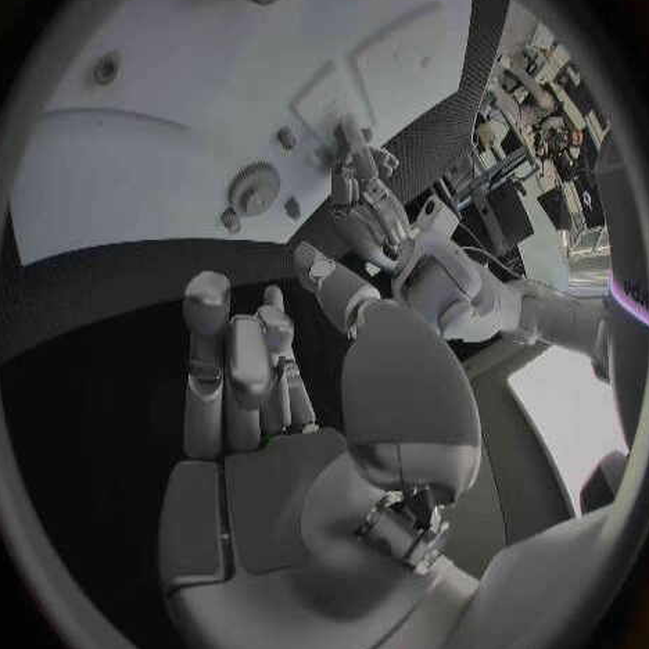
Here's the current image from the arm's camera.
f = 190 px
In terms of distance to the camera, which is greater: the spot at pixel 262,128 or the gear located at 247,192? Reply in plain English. The more distant is the gear located at 247,192.
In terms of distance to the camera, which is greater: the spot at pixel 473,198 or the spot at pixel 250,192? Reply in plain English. The more distant is the spot at pixel 473,198.
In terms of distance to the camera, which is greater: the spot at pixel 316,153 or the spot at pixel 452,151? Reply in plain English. The more distant is the spot at pixel 452,151.
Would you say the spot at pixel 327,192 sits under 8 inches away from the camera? no
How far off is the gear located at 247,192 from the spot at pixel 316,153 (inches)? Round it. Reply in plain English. It comes to 4 inches.
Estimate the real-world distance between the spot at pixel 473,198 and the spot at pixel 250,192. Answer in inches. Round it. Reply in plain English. I get 51 inches.
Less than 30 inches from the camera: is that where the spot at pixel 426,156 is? yes
